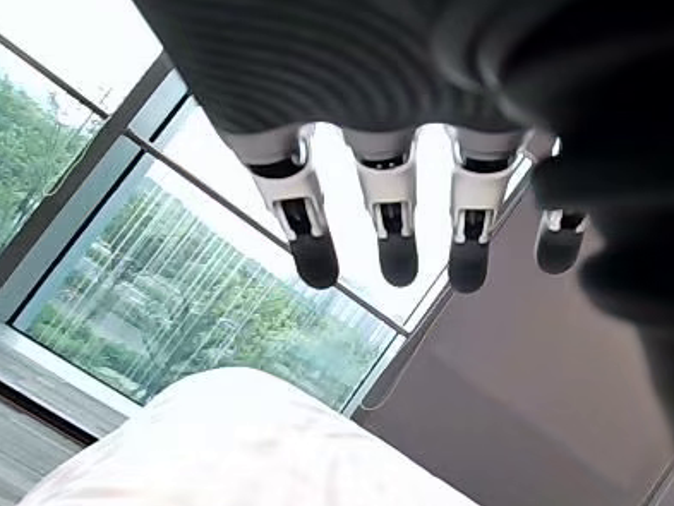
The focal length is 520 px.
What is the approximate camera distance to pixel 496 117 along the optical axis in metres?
0.089

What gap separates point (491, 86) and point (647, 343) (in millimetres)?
40

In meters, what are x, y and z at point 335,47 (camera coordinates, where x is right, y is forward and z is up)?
(0.000, 0.078, 0.028)

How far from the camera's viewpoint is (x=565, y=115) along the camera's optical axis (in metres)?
0.062

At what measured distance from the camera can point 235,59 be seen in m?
0.084

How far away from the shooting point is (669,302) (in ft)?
0.184

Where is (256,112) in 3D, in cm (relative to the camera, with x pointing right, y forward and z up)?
(-1.3, 9.4, 2.3)

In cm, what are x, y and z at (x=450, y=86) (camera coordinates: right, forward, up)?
(1.7, 8.1, 2.5)

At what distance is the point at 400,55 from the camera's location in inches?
3.02

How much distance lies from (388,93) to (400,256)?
11.2 centimetres

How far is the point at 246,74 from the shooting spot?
0.087 m

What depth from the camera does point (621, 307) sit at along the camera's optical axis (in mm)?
62

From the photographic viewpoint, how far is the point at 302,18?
7.5cm

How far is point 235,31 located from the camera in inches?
3.15

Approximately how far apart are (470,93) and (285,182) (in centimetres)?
7.1

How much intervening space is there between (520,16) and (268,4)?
0.033 metres
